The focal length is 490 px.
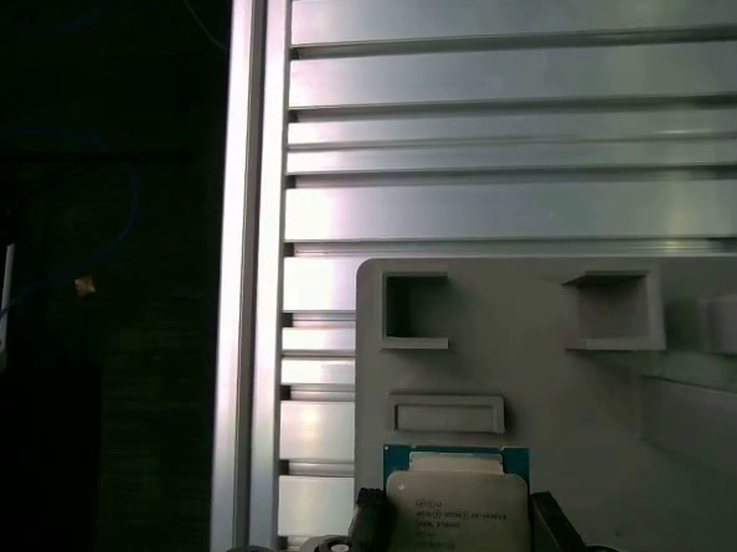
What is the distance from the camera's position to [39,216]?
1278 mm

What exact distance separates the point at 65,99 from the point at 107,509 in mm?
1053

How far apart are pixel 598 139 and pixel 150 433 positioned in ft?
4.078

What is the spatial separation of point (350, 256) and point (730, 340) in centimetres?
20.5

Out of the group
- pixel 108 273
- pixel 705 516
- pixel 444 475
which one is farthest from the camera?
pixel 108 273

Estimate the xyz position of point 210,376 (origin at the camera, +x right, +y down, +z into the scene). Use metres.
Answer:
(-0.387, 0.247, 1.213)

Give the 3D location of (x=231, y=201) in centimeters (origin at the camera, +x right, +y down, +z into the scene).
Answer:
(-7.7, -4.2, 27.7)

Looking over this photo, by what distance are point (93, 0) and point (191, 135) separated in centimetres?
47.5

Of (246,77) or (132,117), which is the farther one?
(132,117)

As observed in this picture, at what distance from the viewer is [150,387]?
122.2 cm

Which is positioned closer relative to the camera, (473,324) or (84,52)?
(473,324)

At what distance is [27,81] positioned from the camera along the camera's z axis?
4.321 ft

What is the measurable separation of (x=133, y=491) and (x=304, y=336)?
1.187 m

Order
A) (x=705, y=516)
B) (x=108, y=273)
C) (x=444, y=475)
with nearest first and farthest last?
(x=444, y=475)
(x=705, y=516)
(x=108, y=273)

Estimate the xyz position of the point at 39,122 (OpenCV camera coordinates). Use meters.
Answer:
(-0.868, -0.406, 1.303)

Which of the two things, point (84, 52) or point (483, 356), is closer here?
point (483, 356)

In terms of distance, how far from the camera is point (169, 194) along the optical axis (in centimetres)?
125.7

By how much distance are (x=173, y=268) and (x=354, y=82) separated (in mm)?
1078

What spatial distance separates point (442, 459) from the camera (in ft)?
0.525

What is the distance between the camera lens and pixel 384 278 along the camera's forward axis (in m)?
0.259

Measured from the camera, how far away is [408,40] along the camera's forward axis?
28.3 centimetres

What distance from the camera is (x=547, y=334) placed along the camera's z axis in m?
0.258

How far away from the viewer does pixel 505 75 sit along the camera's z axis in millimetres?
274
